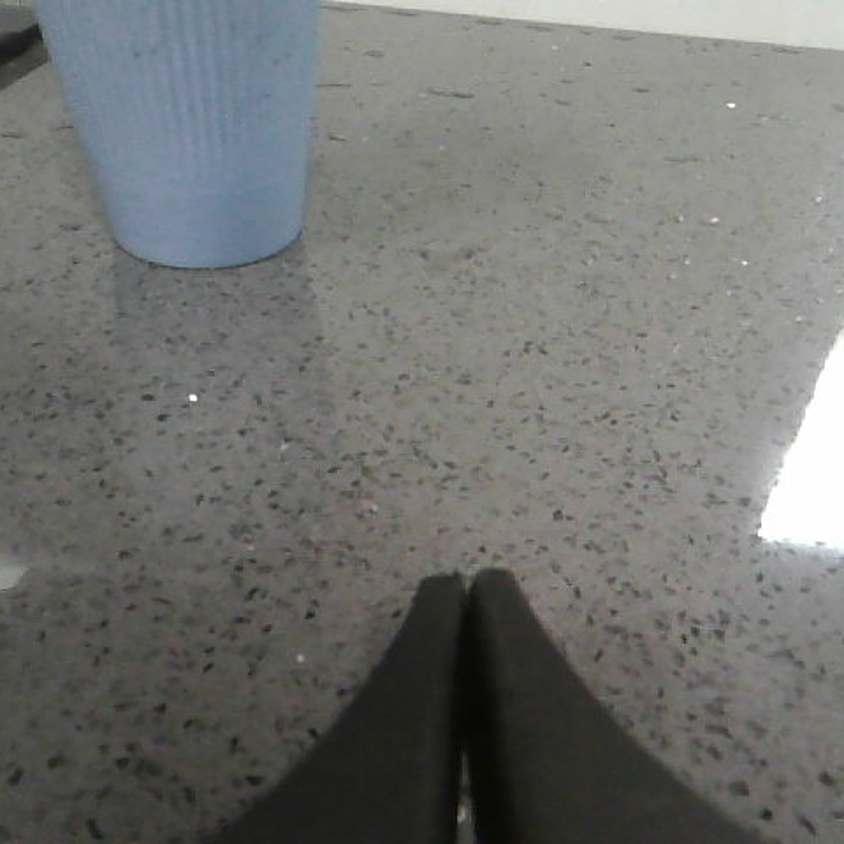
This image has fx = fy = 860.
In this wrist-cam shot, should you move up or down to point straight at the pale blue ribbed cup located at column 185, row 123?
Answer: Up.
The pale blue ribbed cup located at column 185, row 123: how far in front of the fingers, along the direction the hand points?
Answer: 12.9 centimeters.
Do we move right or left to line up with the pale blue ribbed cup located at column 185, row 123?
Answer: Left.
